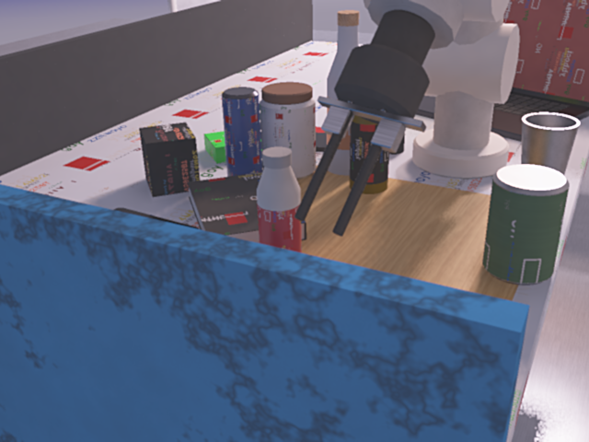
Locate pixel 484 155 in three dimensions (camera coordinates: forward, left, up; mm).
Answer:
(926, -273, 95)

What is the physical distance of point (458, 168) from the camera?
92.9 centimetres

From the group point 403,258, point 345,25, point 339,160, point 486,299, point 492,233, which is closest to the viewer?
point 486,299

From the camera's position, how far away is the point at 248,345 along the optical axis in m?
0.310

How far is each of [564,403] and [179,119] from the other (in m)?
1.040

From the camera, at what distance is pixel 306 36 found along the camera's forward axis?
1.858 m

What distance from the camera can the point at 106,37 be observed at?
114.1 cm

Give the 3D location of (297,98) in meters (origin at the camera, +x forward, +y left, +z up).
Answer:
(0.894, -0.004, 0.170)

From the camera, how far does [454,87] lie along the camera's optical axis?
35.68 inches

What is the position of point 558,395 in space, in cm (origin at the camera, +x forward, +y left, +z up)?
(145.9, -59.5, -39.4)

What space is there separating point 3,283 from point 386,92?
0.328m

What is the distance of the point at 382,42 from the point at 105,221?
32.4 cm

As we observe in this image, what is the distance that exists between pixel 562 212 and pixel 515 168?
2.64 inches

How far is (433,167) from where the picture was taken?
947 mm

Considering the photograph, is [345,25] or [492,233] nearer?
[492,233]

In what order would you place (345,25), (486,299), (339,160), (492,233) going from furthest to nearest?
(339,160), (345,25), (492,233), (486,299)

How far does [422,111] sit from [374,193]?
1.223 ft

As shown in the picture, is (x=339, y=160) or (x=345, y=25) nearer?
(x=345, y=25)

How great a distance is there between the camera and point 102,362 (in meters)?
0.373

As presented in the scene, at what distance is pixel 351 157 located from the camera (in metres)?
0.894

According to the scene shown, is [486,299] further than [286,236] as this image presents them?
No

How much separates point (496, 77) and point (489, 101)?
0.191ft

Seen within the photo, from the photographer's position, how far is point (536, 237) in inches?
25.57
